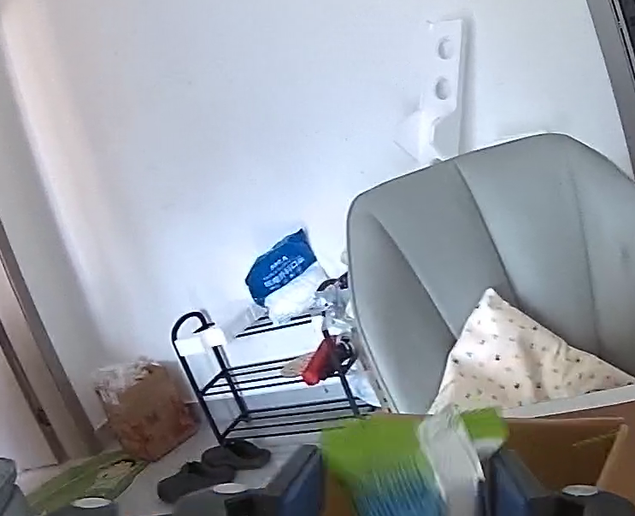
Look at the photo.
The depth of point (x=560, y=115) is 1.66 m.
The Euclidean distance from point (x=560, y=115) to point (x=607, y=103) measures 0.14 m.
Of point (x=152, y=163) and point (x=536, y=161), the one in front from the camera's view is point (x=536, y=161).
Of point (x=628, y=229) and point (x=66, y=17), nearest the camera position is point (x=628, y=229).
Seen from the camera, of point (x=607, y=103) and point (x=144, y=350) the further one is point (x=144, y=350).
